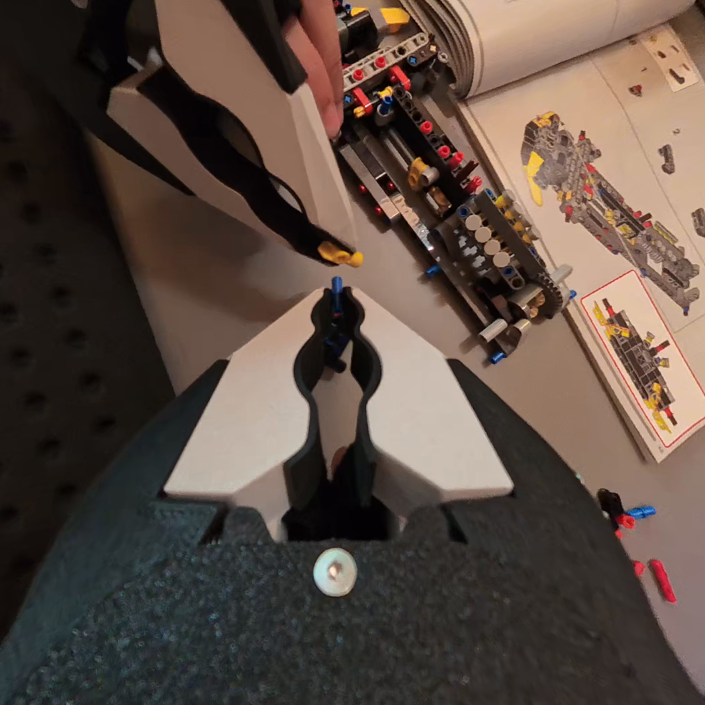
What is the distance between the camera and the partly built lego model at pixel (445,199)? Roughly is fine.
approximately 8 in
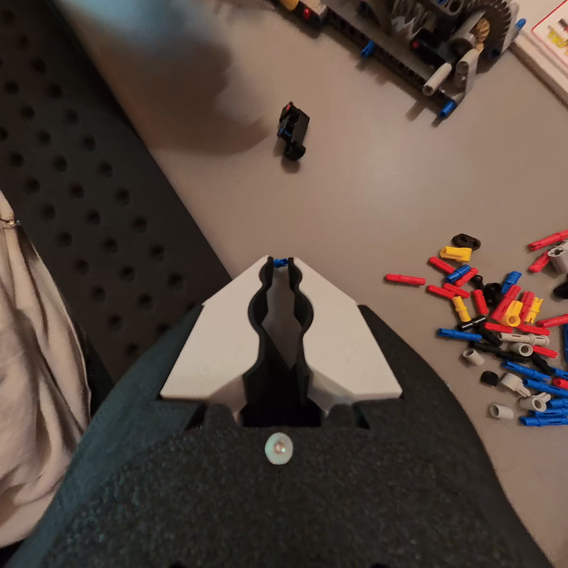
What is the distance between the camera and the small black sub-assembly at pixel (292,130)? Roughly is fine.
approximately 6 in
